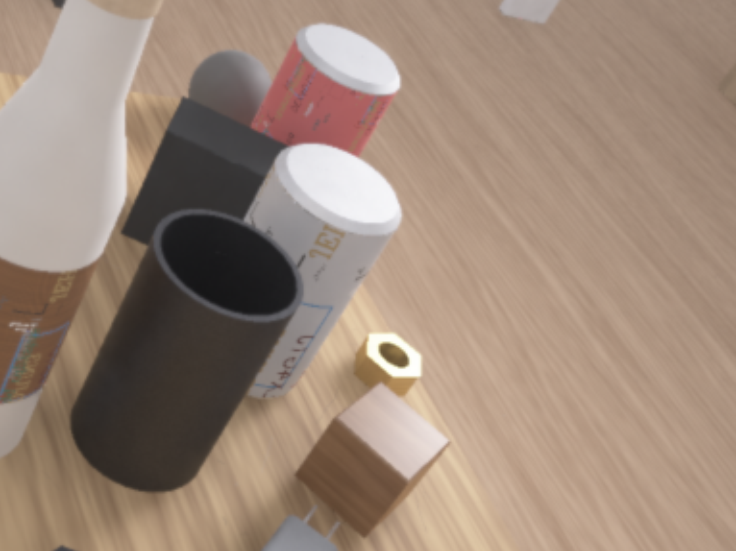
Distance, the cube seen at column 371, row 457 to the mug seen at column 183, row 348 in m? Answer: 0.122
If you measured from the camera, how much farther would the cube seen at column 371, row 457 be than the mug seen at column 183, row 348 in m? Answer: 0.078
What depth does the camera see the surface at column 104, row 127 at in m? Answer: 0.385
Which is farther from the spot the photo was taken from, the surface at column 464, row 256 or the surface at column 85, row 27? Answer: surface at column 464, row 256
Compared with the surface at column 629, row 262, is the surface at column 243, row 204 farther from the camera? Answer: no
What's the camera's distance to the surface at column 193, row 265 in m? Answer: 0.502
